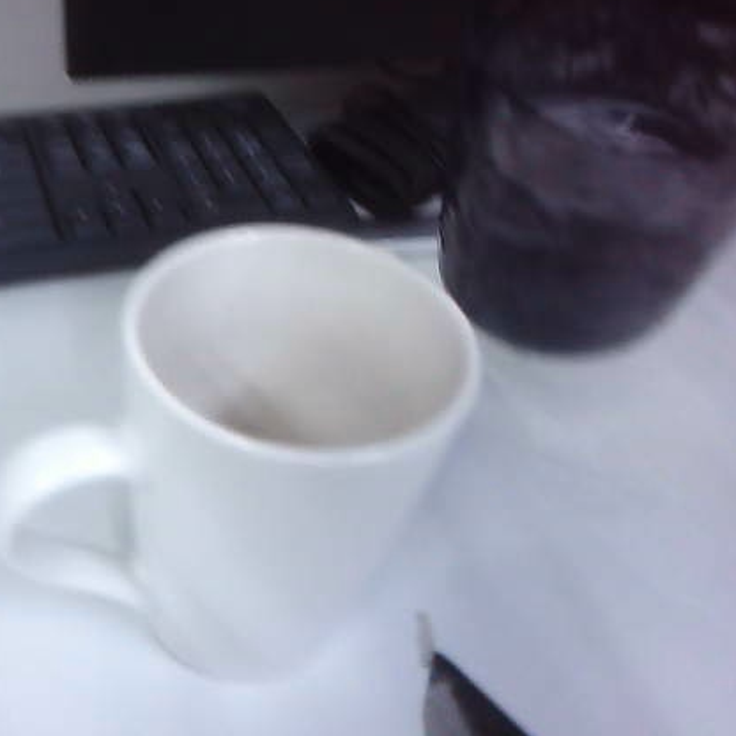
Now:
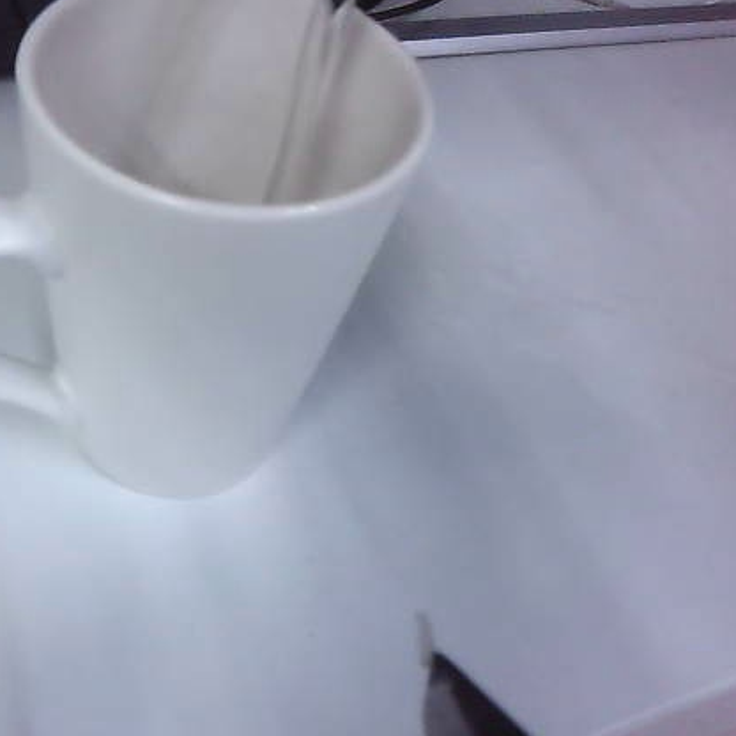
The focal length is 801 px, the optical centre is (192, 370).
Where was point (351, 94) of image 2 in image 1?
[406, 336]
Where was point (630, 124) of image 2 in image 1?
[675, 322]
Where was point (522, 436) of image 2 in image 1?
[582, 638]
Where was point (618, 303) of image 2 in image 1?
[672, 502]
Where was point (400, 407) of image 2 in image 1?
[460, 604]
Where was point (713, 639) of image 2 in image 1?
out of view
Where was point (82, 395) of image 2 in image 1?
[159, 591]
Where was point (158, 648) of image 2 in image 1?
out of view
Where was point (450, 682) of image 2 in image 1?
on the gripper
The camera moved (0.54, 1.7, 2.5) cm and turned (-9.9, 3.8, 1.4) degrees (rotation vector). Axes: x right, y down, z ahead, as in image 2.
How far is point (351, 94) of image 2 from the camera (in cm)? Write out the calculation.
In image 1: (406, 336)
Lens distortion: small
Without the rotation = (406, 336) rotated by (9.9, -3.8, -1.4) degrees = (352, 192)
Parallax in y = 192 − 94 = 98 px
Pixels from centre = 192 − 370 = -178 px
Depth = (focal length × move down − pixels from centre × move ahead) ÷ parallax = (801 × 1.7 − (-178) × 2.5) ÷ 98 = (1361.7 − (-445)) ÷ 98 = 1806.7 ÷ 98 = 18.4 cm
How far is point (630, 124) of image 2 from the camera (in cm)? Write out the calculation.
In image 1: (675, 322)
Lens distortion: small
Without the rotation = (675, 322) rotated by (9.9, -3.8, -1.4) degrees = (614, 173)
Parallax in y = 173 − 124 = 49 px
Pixels from centre = 173 − 370 = -197 px
Depth = (focal length × move down − pixels from centre × move ahead) ÷ parallax = (801 × 1.7 − (-197) × 2.5) ÷ 49 = (1361.7 − (-492.5)) ÷ 49 = 1854.2 ÷ 49 = 37.8 cm
